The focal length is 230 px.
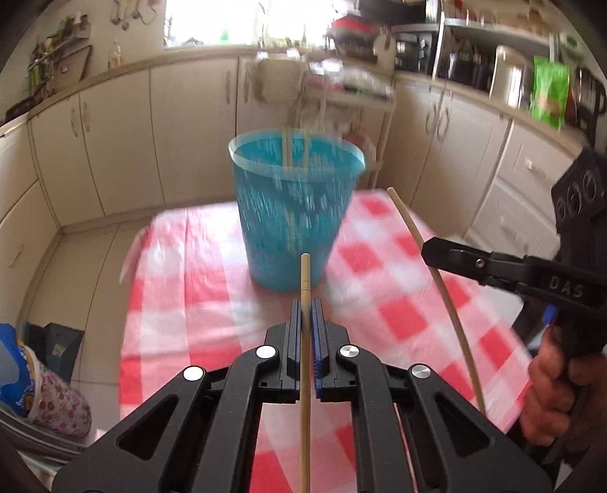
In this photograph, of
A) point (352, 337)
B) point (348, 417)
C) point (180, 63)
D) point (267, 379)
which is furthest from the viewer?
point (180, 63)

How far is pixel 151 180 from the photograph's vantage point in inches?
35.11

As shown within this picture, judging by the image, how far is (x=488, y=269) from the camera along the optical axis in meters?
0.096

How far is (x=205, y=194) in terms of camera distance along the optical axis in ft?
3.437

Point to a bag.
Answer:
(23, 379)

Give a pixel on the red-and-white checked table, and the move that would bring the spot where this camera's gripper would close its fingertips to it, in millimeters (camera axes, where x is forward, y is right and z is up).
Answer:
(398, 315), offset (135, 121, -51)

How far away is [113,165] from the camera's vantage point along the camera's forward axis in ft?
2.479

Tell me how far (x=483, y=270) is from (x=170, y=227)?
1.298 feet

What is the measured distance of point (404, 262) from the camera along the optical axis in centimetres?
33.8

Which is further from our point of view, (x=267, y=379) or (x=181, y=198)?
(x=181, y=198)

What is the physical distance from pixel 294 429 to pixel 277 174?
0.212 m

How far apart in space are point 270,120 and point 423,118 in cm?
66.7

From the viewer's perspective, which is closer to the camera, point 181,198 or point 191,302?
point 191,302

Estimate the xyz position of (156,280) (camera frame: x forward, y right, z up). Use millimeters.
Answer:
(257, -187, -43)

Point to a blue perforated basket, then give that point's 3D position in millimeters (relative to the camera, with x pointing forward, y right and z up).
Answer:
[292, 220], at (196, -8, 22)

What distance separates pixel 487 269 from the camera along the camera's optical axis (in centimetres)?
9.7

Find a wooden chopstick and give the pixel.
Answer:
[304,281]

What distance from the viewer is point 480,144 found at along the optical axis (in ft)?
1.904

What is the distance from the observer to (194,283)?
26.7cm

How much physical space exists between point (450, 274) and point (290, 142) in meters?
0.316

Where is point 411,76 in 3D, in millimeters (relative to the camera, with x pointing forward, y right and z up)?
(771, 503, 783)
